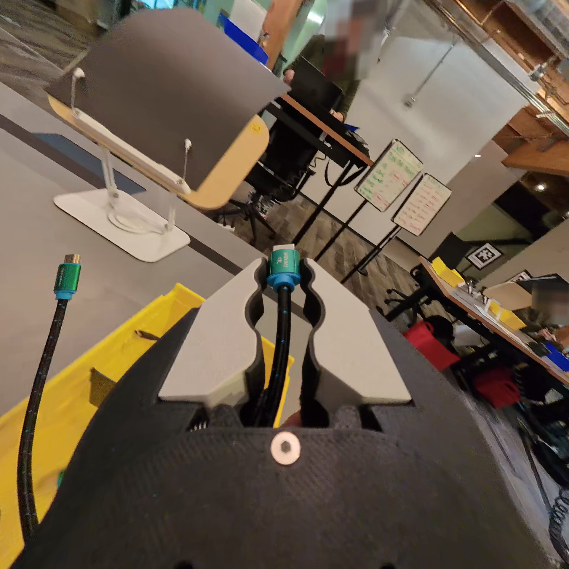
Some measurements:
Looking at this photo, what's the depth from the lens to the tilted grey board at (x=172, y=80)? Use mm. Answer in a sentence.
Seen from the camera, the tilted grey board at (x=172, y=80) lies at a depth of 464mm.
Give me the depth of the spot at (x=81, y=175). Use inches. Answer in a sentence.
Relative to the camera, the spot at (x=81, y=175) sits at a depth of 22.3in.
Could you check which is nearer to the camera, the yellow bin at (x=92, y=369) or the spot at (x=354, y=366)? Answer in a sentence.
Of the spot at (x=354, y=366) and the yellow bin at (x=92, y=369), the one nearer the lens is the spot at (x=354, y=366).
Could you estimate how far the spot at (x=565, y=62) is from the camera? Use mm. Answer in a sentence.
The spot at (x=565, y=62) appears at a camera distance of 2199mm.
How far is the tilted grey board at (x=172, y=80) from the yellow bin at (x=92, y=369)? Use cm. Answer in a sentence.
The estimated distance from the yellow bin at (x=92, y=369) to the tilted grey board at (x=172, y=80) is 53.2cm.
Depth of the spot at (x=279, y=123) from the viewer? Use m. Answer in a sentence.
The range from the camera to the spot at (x=279, y=123) is 2.029m.
